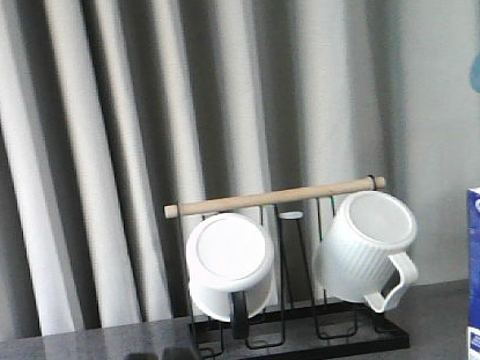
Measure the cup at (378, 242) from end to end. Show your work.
Actual size: about 11.6 cm
Edge pixels: (345, 300), (401, 202)
Apparent size = sqrt((401 - 345)^2 + (300 - 202)^2) = 113 px
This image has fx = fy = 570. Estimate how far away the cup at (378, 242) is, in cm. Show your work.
Distance from the camera = focal length * actual size / apparent size = 570 * 11.6 / 113 = 58.5 cm
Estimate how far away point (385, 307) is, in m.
0.57
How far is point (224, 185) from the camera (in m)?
0.79
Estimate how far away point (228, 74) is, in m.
0.74
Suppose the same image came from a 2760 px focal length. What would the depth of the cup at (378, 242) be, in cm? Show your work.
Distance from the camera = focal length * actual size / apparent size = 2760 * 11.6 / 113 = 283.3 cm
